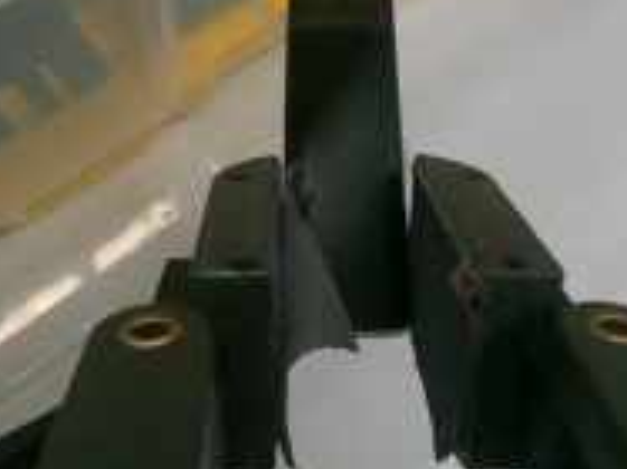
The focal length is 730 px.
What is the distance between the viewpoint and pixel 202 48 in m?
0.22

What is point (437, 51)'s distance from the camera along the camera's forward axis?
27.6 centimetres

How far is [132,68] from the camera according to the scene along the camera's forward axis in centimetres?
19.5

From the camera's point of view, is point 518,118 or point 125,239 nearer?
point 125,239

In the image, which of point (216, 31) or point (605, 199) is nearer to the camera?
point (216, 31)

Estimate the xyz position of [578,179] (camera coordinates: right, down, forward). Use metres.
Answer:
(0.094, -0.020, 0.261)

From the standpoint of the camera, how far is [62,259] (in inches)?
8.93

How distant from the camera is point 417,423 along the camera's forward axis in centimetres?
21.9

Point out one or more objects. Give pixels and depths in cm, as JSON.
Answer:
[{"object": "black rectangular block", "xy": [347, 135], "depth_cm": 10.2}]

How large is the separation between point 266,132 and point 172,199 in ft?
0.13

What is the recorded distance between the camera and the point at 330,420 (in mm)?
217

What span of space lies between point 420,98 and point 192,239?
0.324 ft

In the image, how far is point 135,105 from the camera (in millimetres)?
213

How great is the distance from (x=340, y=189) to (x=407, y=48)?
188 mm

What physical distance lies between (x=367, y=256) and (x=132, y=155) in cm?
15.7

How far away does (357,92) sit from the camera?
103mm

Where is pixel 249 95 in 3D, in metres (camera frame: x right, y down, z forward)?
(-0.023, -0.049, 0.259)

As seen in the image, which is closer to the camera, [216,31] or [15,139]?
[15,139]
